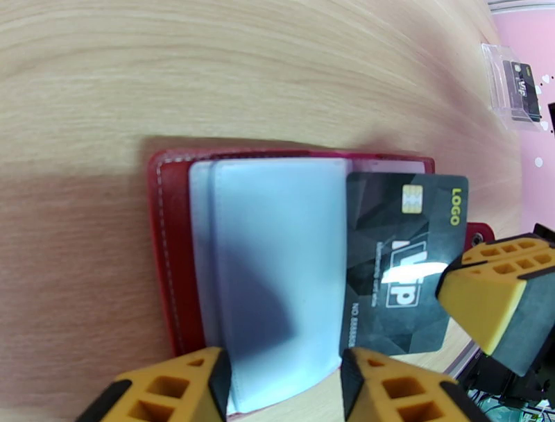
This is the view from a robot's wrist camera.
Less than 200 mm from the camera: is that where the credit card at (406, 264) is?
yep

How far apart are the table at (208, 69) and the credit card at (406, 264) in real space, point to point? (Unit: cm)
11

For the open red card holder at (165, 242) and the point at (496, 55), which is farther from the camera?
point at (496, 55)

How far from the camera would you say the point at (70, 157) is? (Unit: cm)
6

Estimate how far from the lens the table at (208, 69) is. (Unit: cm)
9

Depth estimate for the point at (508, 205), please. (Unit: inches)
13

